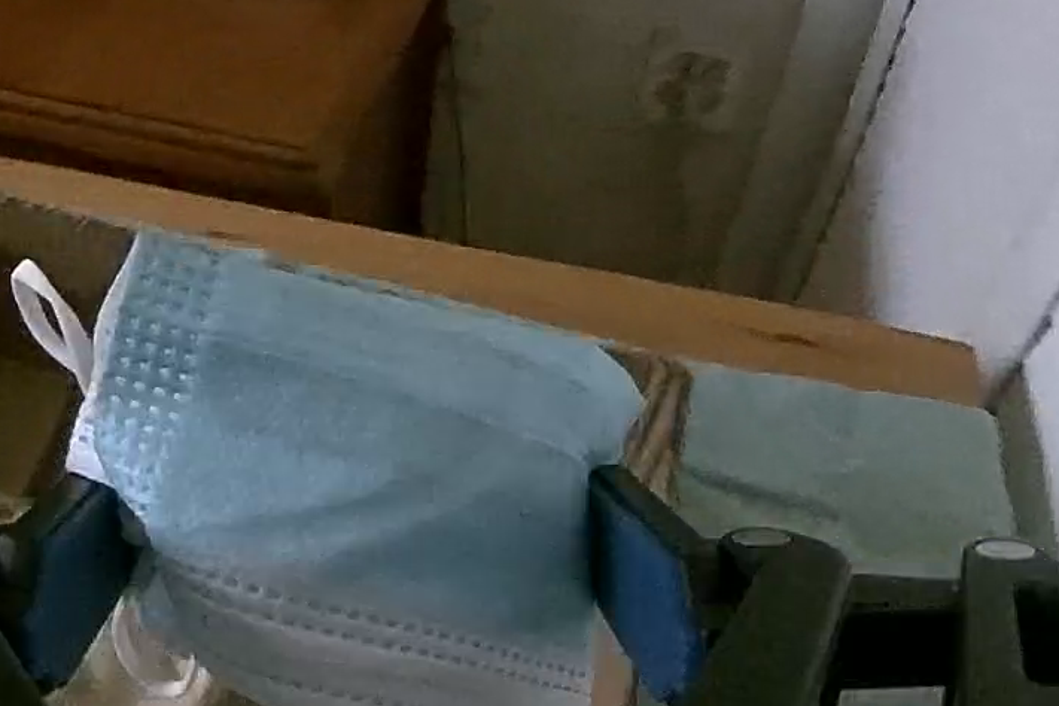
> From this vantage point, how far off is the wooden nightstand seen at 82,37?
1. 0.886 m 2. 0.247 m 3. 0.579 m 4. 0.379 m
3
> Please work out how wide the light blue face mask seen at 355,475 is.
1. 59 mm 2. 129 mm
1
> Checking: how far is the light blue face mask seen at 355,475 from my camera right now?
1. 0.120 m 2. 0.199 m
1
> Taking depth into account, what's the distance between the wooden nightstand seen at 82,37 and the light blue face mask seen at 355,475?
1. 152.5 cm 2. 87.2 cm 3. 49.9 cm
3
